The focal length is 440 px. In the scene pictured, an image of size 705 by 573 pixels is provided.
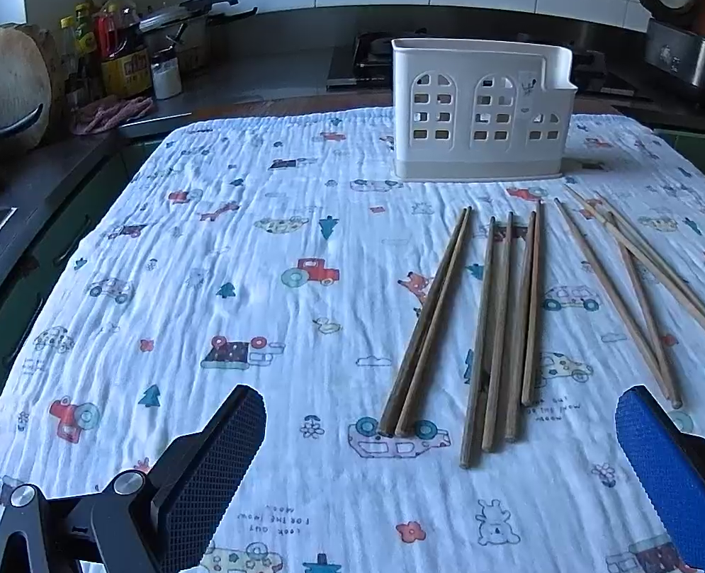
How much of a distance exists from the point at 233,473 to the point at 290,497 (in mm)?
133

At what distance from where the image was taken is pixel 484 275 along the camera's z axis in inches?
12.70

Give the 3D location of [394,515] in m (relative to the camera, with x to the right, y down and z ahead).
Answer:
(0.016, 0.117, 0.200)

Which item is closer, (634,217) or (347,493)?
(347,493)

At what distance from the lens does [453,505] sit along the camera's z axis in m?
0.200

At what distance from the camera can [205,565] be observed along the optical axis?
0.598 ft

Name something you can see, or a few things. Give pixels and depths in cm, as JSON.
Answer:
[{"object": "white caddy", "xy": [483, 118], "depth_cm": 40.5}, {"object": "printed cloth", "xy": [189, 305], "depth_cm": 32.8}]

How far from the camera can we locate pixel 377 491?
211mm

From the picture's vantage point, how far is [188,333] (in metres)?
0.306

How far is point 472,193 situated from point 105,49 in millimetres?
927

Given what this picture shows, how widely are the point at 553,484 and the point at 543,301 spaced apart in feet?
0.482

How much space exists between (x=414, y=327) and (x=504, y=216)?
6.53 inches

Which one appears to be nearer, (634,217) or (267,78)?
(634,217)

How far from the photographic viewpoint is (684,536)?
0.188ft

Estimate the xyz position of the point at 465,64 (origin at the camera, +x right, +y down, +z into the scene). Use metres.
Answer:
(0.099, -0.210, 0.365)

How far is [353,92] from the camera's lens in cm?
74.1

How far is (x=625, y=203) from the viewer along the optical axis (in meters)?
0.396

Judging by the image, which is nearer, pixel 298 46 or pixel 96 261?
pixel 96 261
